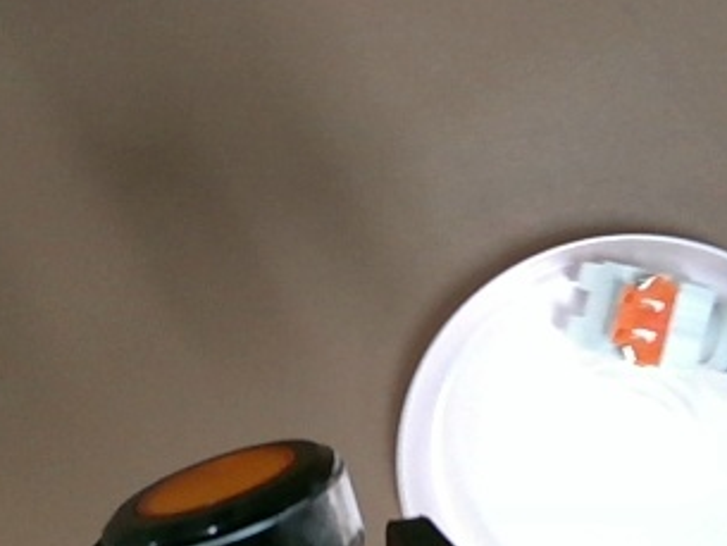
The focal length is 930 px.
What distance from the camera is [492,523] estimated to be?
0.394 m

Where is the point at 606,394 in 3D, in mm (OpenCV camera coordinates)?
(99, 49, 384)

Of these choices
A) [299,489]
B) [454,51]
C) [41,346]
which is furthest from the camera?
[41,346]

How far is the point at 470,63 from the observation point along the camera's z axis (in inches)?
14.82

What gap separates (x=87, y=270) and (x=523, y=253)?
0.186m

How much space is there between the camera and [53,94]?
39.0cm

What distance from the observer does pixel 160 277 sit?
395 mm

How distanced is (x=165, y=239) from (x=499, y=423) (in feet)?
0.525

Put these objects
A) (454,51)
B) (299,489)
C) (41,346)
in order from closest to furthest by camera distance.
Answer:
(299,489)
(454,51)
(41,346)

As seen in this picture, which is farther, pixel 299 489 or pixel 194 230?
pixel 194 230

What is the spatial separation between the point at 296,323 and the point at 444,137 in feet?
0.327

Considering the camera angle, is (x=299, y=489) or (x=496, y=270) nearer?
(x=299, y=489)

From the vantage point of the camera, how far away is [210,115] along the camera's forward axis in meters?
0.386

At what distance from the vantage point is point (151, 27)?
384 mm

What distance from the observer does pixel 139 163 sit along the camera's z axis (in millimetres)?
390

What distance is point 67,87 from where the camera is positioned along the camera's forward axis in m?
0.389

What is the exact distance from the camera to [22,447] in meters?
0.407

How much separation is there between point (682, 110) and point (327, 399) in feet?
0.619

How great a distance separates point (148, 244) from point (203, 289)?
0.100ft

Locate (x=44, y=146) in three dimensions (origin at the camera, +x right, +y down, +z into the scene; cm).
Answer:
(-13.8, -5.5, 39.2)

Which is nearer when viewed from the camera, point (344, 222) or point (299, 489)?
point (299, 489)

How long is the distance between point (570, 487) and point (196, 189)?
200mm

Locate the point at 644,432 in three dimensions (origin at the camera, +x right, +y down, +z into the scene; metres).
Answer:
(0.115, 0.065, 0.384)
